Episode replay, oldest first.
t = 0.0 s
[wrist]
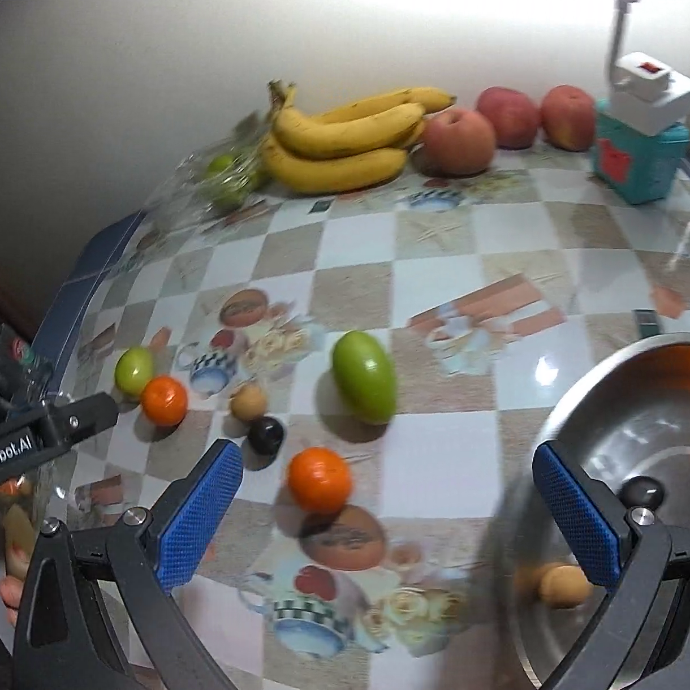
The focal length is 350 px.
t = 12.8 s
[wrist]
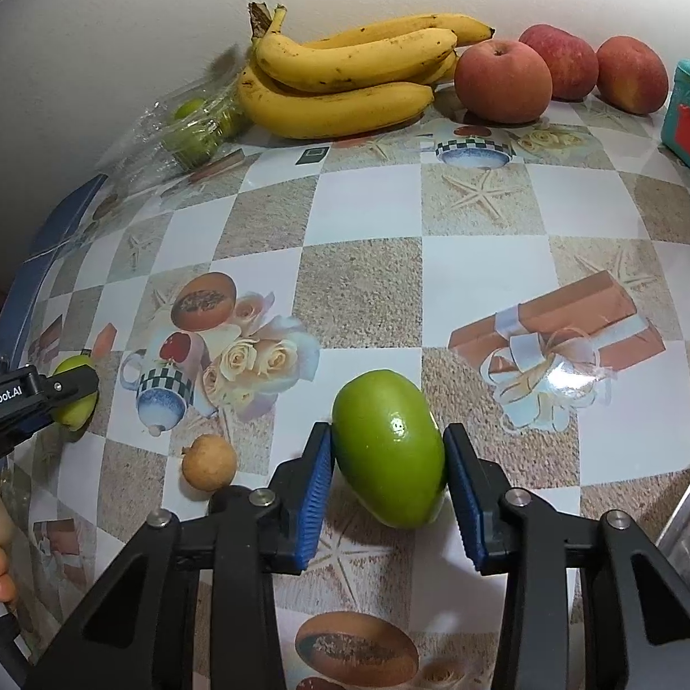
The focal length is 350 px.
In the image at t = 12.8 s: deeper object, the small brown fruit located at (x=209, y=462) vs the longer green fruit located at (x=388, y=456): The small brown fruit.
